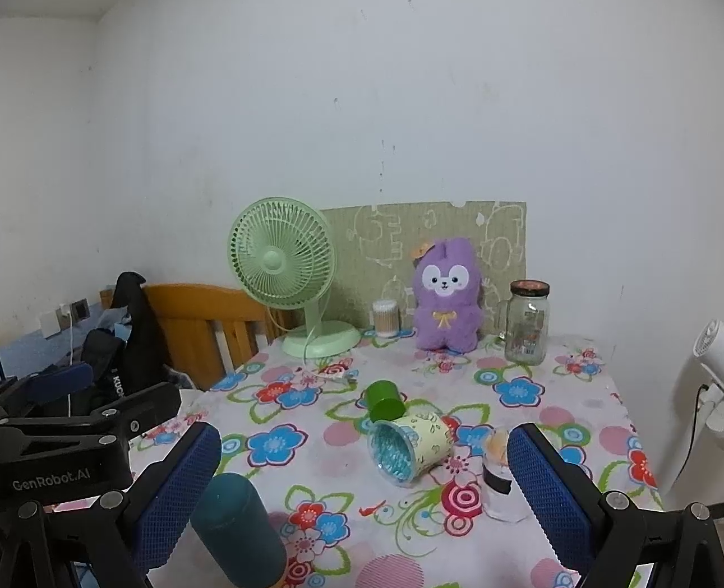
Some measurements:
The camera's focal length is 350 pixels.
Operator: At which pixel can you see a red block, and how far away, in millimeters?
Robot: No red block in this image
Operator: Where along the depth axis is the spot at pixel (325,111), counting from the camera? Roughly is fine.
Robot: 707 millimetres
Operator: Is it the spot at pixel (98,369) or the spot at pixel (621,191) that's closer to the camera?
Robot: The spot at pixel (621,191)
